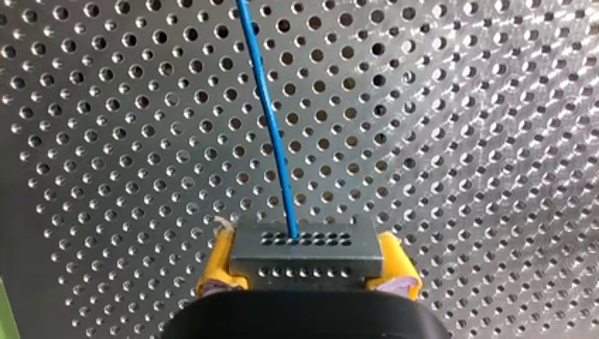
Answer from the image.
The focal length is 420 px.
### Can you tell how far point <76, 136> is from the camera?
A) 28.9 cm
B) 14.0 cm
A

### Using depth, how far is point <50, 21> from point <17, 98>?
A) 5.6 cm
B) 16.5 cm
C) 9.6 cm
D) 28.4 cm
A

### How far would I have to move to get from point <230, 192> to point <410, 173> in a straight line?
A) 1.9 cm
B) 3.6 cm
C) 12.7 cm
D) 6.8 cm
C

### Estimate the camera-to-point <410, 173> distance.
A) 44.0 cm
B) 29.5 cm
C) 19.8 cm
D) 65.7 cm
B

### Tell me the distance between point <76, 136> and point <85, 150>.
1.1 cm

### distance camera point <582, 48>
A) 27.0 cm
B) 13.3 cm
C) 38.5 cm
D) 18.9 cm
A

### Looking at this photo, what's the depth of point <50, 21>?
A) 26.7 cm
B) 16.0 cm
A

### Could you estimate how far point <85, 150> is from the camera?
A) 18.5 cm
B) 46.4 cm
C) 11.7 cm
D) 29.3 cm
D

